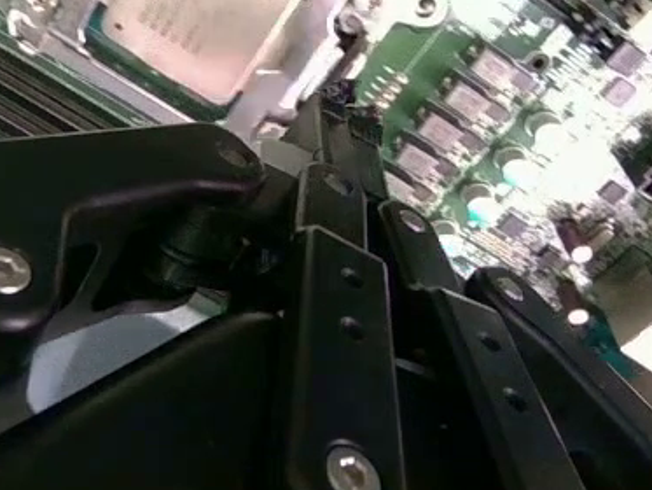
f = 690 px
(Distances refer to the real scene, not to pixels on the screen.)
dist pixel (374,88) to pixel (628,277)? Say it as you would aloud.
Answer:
nine centimetres
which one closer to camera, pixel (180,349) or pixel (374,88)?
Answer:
pixel (180,349)
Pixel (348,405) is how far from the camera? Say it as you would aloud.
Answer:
seven centimetres
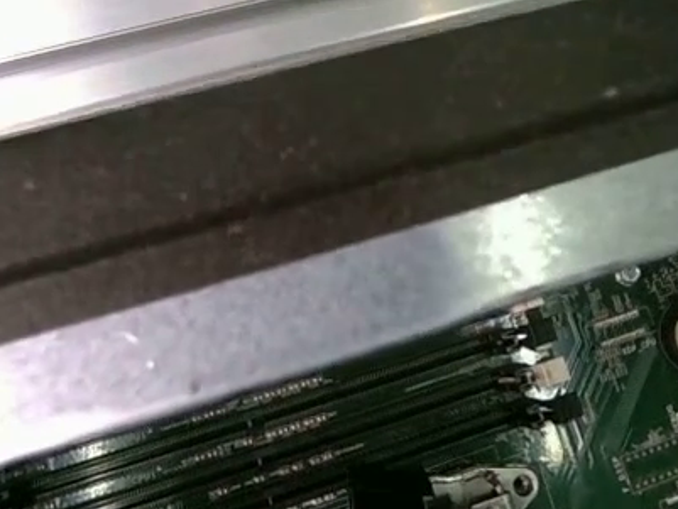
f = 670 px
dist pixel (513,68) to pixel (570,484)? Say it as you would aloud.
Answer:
seventeen centimetres
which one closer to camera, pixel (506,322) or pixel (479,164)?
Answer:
pixel (479,164)
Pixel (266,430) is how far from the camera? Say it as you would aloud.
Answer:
eighteen centimetres
